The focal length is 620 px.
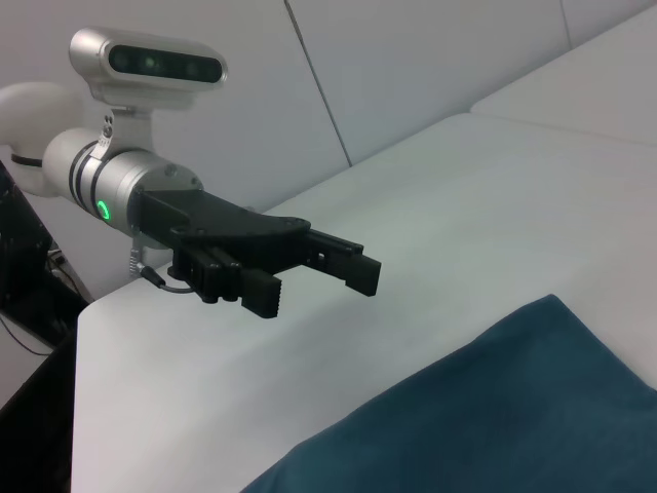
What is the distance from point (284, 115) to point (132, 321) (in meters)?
0.333

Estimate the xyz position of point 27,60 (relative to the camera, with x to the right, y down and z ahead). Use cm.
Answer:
(-35.2, -21.6, 71.9)

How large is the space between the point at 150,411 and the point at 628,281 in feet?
1.282

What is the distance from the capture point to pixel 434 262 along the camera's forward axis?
56.1cm

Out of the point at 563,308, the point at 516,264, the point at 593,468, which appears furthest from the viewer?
the point at 516,264

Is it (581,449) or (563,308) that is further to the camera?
(563,308)

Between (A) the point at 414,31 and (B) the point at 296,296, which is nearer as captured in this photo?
(B) the point at 296,296

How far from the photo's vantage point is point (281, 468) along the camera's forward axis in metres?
0.382

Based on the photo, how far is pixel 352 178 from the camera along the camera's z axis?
0.843m

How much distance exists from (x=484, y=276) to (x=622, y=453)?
221 millimetres

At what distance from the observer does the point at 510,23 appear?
889 millimetres

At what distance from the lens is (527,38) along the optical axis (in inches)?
35.64

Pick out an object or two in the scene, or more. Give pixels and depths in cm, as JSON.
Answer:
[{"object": "shirt", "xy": [482, 412], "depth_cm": 36.4}]

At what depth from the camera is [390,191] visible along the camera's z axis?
748mm

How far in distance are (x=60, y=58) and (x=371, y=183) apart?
1.300 feet

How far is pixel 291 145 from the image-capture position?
85.7 centimetres

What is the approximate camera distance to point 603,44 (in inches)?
34.95

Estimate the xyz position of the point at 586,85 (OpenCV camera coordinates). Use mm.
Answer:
(314, -203, 782)
